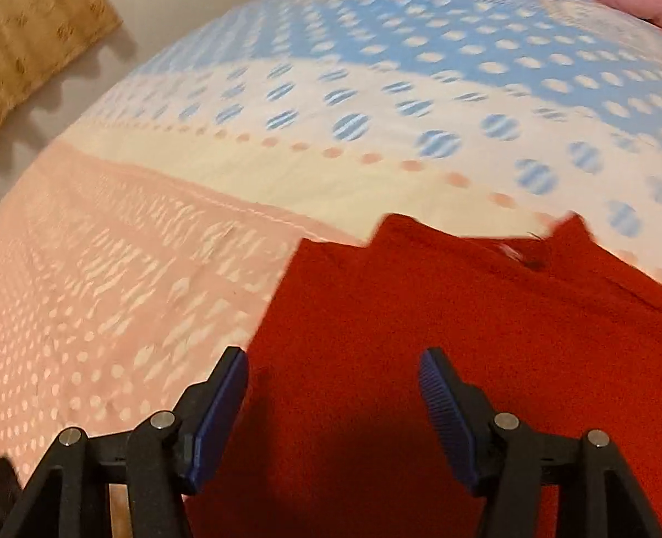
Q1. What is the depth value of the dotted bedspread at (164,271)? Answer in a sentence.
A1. The z-distance from the camera to the dotted bedspread at (164,271) is 22.4 cm.

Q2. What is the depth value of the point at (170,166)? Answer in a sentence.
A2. The z-distance from the camera to the point at (170,166) is 29.9 cm.

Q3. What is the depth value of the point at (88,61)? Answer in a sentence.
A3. The z-distance from the camera to the point at (88,61) is 99.5 cm.

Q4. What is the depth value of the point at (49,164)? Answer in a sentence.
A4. The z-distance from the camera to the point at (49,164) is 46.2 cm.

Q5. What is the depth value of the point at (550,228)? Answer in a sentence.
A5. The z-distance from the camera to the point at (550,228) is 17.5 cm.

